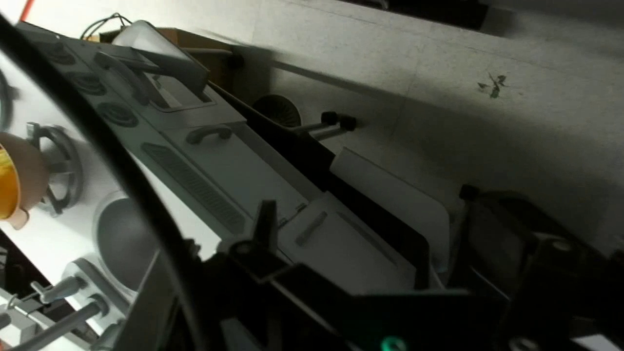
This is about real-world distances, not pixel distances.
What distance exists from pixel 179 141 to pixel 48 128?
0.568ft

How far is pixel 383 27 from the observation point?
118.2cm

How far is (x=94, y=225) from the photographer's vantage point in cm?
52.6

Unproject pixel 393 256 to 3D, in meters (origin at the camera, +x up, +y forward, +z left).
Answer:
(-0.166, 0.735, -0.168)

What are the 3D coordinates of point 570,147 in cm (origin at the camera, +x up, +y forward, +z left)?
(8.4, 107.5, -77.7)

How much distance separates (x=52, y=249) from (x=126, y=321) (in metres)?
0.612

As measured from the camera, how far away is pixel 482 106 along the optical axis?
44.52 inches

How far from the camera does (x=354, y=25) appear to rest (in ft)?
3.976

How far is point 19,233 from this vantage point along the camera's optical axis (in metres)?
0.588

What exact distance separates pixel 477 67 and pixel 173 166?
3.249ft

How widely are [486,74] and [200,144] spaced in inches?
36.35

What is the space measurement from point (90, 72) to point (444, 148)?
1013 millimetres

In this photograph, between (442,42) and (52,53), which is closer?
(52,53)

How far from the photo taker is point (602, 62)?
100.6 cm

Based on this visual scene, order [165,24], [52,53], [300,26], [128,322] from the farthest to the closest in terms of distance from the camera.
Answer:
[165,24], [300,26], [52,53], [128,322]

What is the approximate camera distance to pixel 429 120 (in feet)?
3.908

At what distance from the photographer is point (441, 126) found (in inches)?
46.53

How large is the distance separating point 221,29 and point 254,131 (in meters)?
0.721

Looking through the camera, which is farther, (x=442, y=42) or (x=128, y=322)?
(x=442, y=42)

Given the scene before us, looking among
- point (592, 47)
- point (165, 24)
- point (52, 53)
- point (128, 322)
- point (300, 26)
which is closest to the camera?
point (128, 322)

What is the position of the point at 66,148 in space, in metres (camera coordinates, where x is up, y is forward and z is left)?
(0.038, 0.502, 0.343)

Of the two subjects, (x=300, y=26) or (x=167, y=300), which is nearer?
(x=167, y=300)

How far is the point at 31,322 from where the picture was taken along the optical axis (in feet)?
3.423
